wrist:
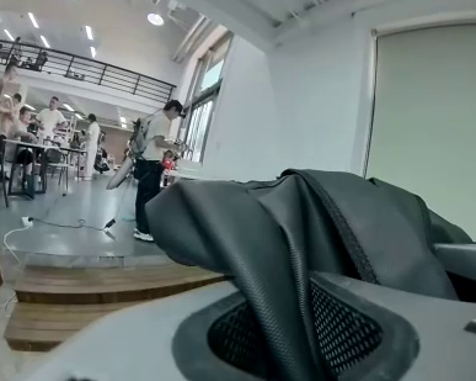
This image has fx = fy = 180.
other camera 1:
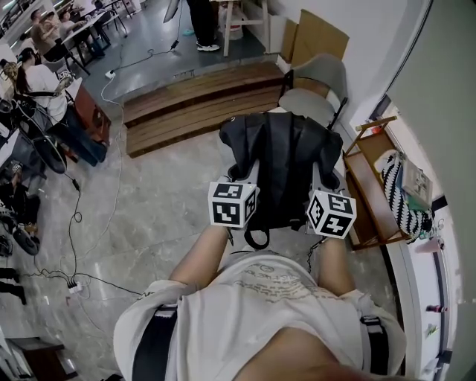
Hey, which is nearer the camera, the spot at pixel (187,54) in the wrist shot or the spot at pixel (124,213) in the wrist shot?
spot at pixel (124,213) in the wrist shot
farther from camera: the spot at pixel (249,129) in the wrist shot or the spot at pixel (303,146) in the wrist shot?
spot at pixel (249,129) in the wrist shot
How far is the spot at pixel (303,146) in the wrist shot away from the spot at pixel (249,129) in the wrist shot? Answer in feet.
2.8
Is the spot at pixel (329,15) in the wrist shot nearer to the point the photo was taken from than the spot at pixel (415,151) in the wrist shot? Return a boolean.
False
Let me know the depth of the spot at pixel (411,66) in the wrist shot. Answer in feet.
2.6
